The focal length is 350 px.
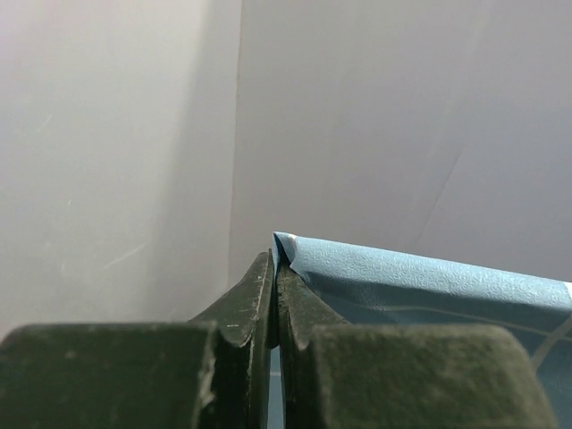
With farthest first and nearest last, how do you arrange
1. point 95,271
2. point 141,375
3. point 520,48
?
point 520,48
point 95,271
point 141,375

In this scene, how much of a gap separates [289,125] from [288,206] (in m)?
0.18

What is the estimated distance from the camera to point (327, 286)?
0.445 feet

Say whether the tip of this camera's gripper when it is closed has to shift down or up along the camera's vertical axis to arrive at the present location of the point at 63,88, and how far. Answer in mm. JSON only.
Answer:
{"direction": "up", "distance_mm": 152}

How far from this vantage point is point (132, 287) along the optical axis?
567 mm

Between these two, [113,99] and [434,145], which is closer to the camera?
[113,99]

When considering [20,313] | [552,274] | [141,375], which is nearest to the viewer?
[141,375]

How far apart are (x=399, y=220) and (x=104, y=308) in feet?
1.79

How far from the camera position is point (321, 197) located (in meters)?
0.74

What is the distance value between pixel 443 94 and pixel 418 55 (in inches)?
2.95

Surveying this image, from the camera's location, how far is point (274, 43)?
636 millimetres

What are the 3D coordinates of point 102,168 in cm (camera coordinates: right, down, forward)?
(-22.3, -6.1, 43.8)

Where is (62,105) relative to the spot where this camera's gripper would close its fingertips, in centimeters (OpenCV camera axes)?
(-22.6, -13.6, 21.3)

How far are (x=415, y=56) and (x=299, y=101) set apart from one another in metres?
0.21

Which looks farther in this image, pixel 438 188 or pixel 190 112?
pixel 438 188

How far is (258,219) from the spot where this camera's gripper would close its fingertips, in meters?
0.68

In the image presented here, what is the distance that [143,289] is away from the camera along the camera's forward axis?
59.5 centimetres

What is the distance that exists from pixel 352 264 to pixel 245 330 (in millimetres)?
72

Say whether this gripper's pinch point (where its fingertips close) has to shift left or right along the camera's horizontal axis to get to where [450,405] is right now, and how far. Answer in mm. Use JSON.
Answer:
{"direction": "right", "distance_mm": 16}

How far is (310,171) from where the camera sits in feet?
2.37

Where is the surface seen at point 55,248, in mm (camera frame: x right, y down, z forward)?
(-263, 37, 407)

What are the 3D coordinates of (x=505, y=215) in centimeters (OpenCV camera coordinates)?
(39.9, -0.2, 61.3)

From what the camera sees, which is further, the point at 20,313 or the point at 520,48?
the point at 520,48

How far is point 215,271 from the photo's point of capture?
859 mm

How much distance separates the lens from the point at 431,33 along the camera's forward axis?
0.54m

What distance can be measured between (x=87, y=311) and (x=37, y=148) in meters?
0.24

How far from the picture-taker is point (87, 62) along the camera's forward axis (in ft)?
1.23
